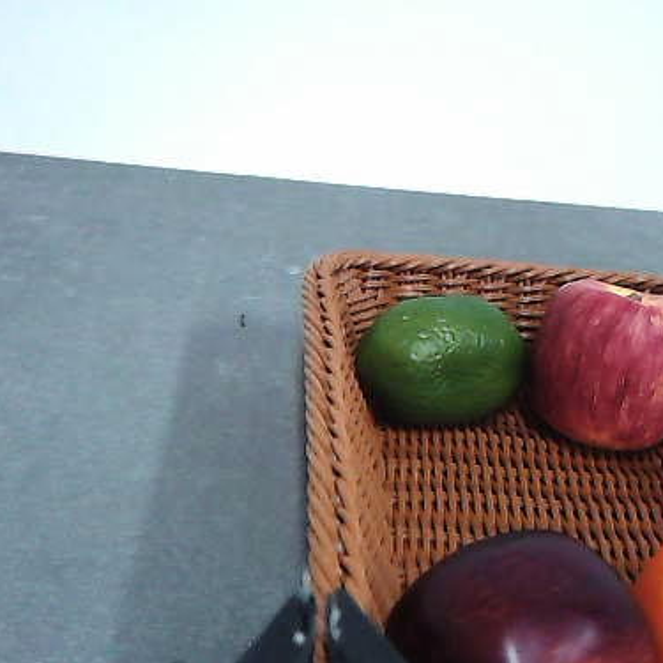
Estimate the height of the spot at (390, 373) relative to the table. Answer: 0.044 meters
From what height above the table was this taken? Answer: 0.208 meters
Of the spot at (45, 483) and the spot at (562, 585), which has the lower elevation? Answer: the spot at (45, 483)
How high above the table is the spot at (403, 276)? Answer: 0.055 meters
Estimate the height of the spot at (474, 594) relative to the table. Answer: 0.066 meters
